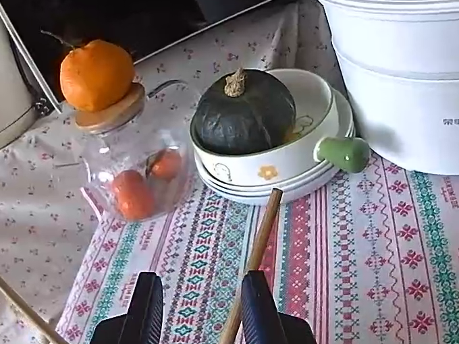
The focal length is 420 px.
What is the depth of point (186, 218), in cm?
44.1
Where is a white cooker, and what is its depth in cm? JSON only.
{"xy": [435, 34], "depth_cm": 25.0}
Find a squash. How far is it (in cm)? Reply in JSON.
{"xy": [248, 113], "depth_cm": 37.3}
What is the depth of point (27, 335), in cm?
60.6
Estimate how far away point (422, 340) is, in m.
0.25
